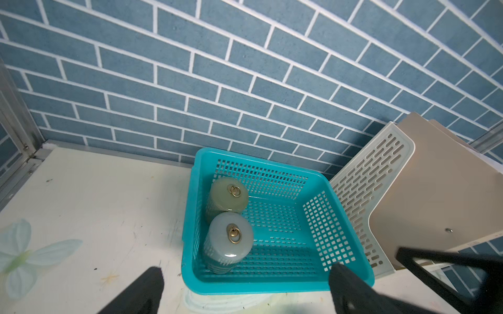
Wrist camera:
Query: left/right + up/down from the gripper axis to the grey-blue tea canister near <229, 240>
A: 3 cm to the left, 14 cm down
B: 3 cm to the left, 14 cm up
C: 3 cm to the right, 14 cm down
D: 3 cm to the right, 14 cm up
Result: A
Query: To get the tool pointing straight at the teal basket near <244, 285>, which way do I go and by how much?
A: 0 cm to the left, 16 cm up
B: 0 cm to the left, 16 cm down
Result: B
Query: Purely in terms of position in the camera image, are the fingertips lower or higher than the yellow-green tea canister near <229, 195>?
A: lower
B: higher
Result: A
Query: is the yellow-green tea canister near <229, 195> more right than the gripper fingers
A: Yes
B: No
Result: B
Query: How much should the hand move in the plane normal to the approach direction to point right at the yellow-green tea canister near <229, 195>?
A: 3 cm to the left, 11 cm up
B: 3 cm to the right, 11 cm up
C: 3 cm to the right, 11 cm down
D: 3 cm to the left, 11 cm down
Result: D
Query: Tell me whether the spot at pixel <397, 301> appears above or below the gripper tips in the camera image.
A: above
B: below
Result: B
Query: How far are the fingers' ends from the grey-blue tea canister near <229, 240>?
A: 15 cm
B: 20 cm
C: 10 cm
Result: B
